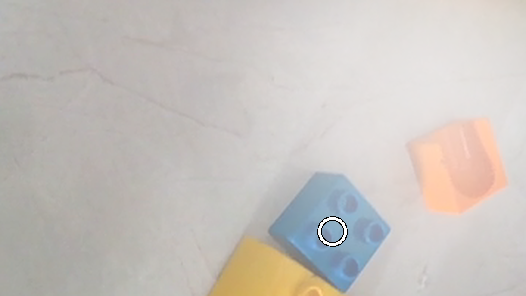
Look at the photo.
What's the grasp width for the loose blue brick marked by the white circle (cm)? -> about 4 cm
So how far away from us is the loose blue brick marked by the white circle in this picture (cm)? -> about 21 cm
